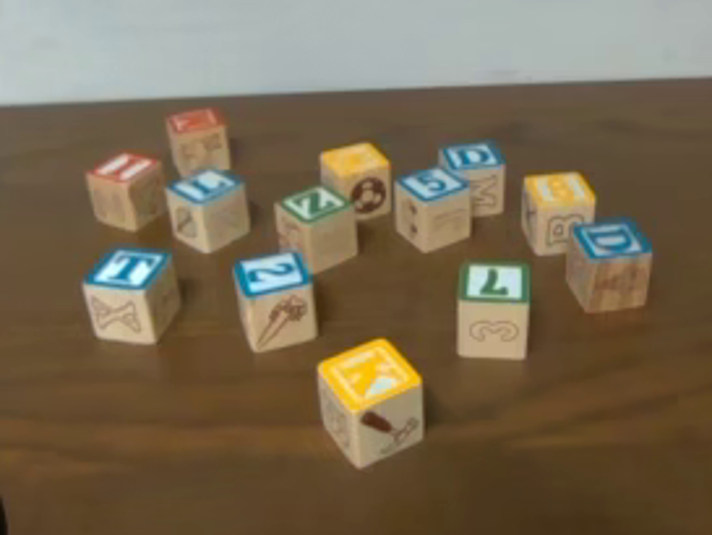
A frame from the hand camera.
- the umbrella-marked cube at x=611, y=257 real width: 37 mm
